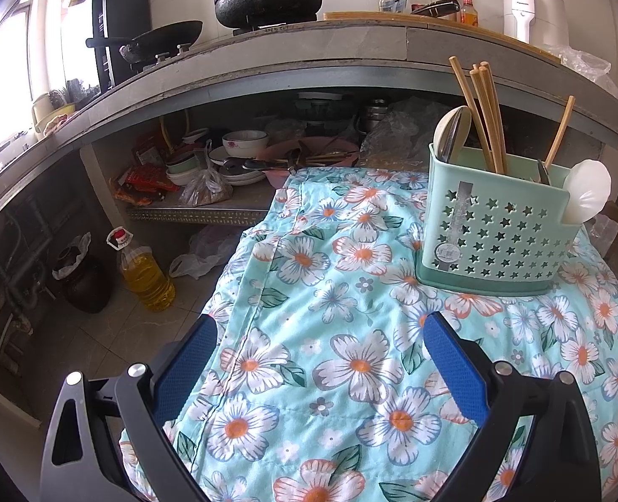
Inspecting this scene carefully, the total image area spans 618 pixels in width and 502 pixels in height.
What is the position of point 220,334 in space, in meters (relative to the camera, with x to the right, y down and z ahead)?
(-0.092, 0.087, 0.248)

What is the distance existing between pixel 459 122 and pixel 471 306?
179mm

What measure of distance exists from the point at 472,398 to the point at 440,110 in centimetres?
63.4

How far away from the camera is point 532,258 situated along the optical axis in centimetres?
19.1

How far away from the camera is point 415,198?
38.6 centimetres

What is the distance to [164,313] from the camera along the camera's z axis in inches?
35.23

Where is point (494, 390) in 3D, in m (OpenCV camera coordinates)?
(0.054, 0.042, 0.053)

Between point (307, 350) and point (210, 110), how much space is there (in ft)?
3.672

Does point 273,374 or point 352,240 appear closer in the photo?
point 273,374

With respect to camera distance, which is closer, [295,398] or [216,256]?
[295,398]

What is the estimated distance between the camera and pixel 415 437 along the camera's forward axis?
15.1 cm

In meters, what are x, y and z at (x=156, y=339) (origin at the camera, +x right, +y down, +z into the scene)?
(-0.575, 0.334, 0.807)

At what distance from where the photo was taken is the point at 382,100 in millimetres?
723

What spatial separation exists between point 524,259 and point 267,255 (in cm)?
28.0

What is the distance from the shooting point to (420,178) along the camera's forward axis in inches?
17.47

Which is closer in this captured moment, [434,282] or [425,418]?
[425,418]

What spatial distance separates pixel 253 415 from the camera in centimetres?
18.0

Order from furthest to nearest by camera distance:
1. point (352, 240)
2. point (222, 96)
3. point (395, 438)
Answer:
1. point (222, 96)
2. point (352, 240)
3. point (395, 438)

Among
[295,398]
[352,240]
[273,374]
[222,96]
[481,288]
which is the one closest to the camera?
[295,398]

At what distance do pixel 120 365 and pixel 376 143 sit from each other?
1.127 meters

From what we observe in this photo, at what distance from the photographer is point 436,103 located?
49.5 centimetres

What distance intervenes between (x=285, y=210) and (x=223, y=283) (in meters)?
0.164

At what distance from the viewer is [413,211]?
32.7cm
